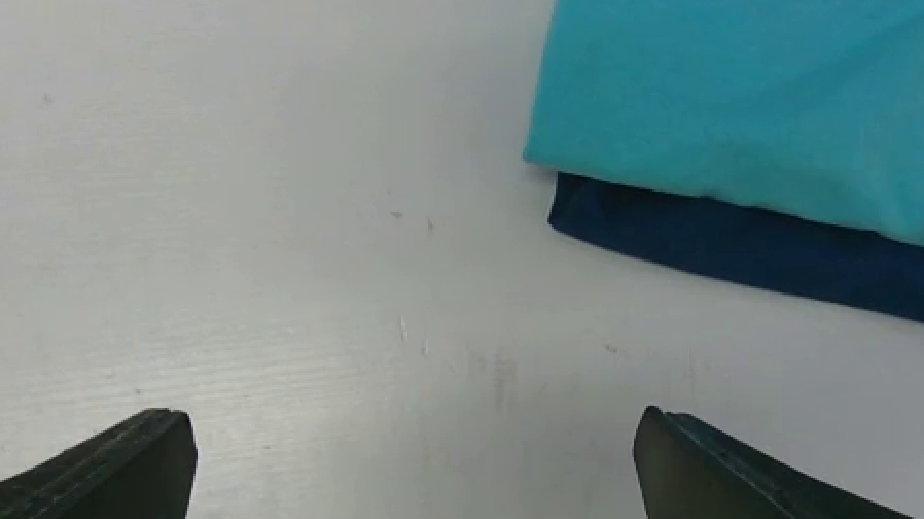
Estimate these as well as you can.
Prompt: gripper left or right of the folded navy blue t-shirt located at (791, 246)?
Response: left

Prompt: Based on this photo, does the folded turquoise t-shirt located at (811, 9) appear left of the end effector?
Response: no

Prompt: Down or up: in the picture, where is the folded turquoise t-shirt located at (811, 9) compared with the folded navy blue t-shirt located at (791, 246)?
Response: up

